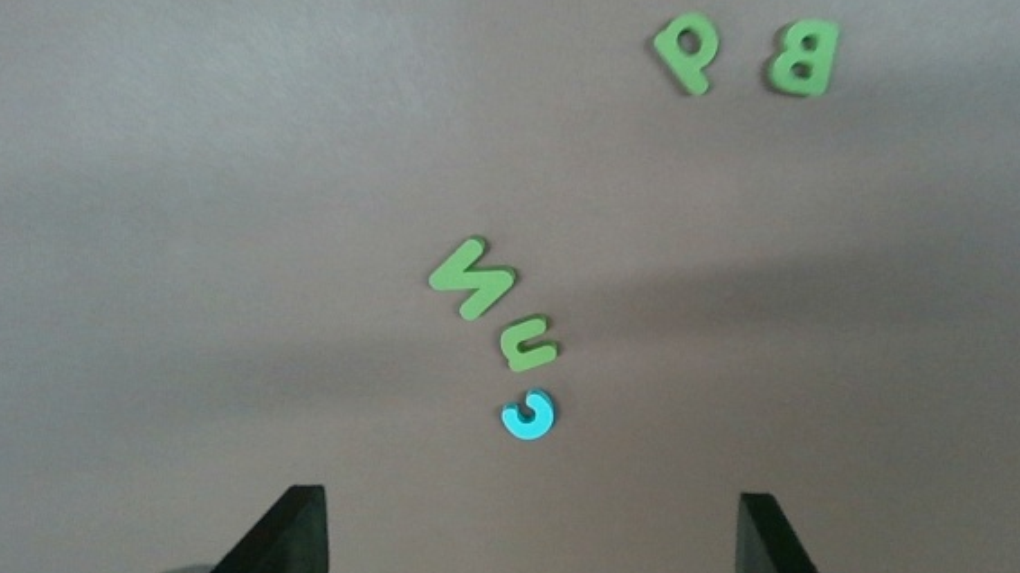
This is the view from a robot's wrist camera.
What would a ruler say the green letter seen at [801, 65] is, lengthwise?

3.2 centimetres

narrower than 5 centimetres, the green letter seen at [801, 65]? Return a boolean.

true

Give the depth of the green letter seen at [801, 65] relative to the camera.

31.3 centimetres

